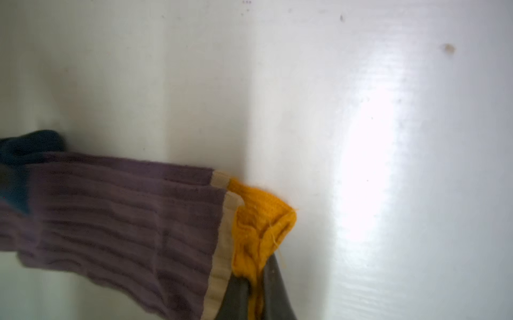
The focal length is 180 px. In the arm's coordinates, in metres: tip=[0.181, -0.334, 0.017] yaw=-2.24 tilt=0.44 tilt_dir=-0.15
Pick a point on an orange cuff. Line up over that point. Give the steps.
Orange cuff: at (260, 216)
Spot straight below the gripper: (254, 263)
Error right in the picture: about 0.004 m
Error up in the picture: about 0.025 m
Picture right, in the arm's axes = (cos(yaw), sin(yaw)) = (cos(-2.24), sin(-2.24)) = (-0.620, -0.784)
Picture up, in the arm's axes = (-sin(yaw), cos(yaw)) = (0.784, -0.620)
Move = error right * picture right + error up * picture up = 0.004 * (-0.620, -0.784) + 0.025 * (0.784, -0.620) = (0.017, -0.019) m
Target = tip + move = (0.181, -0.334) + (0.017, -0.019) = (0.198, -0.353) m
Distance to move = sqrt(0.017^2 + (-0.019)^2) = 0.025 m
Lined up before the move (within 0.02 m)? 0.025 >= 0.02, so no
